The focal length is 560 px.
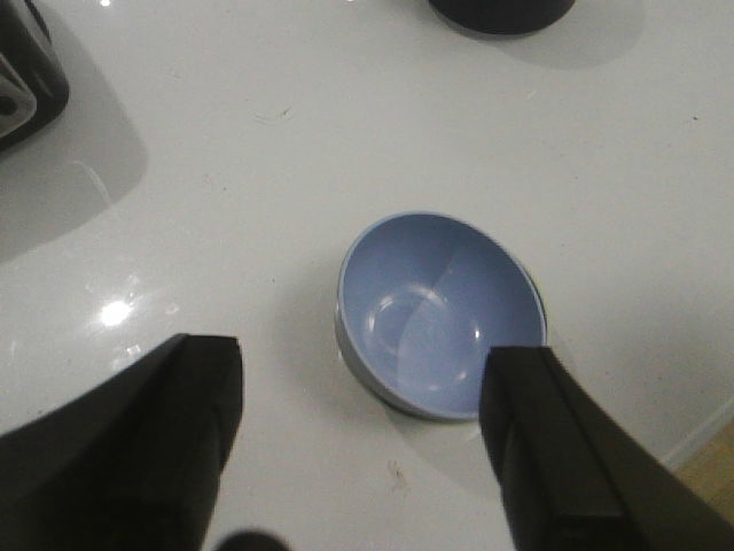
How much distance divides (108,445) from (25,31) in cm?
43.5

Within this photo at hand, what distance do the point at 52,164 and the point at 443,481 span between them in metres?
0.388

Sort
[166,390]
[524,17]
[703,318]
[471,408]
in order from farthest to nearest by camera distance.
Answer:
1. [524,17]
2. [703,318]
3. [471,408]
4. [166,390]

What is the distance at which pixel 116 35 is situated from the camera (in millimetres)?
528

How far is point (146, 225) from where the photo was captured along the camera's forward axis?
1.440 ft

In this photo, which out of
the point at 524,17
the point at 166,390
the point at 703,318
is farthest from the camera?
the point at 524,17

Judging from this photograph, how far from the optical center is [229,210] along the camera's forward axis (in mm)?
447

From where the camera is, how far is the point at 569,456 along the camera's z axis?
82mm

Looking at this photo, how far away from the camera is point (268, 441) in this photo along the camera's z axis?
370mm

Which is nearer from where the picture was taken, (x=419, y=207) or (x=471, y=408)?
(x=471, y=408)

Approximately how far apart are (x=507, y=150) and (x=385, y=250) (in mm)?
174

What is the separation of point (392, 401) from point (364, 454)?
6.7cm

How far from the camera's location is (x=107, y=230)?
0.436 m

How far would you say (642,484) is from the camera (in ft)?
0.247

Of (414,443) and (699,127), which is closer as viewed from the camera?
(414,443)

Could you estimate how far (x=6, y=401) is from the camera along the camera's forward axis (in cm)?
37.7

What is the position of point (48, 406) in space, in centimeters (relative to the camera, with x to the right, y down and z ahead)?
(-21.1, 10.4, 37.6)

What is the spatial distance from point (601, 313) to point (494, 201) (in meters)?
0.118

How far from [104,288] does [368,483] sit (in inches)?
9.21

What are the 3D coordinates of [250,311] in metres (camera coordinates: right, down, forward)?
(-0.085, 0.045, 0.409)

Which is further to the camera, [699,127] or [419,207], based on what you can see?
[699,127]

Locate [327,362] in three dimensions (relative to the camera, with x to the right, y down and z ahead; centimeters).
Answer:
(-2.8, 7.9, 39.5)

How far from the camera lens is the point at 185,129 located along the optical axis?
48.2 centimetres
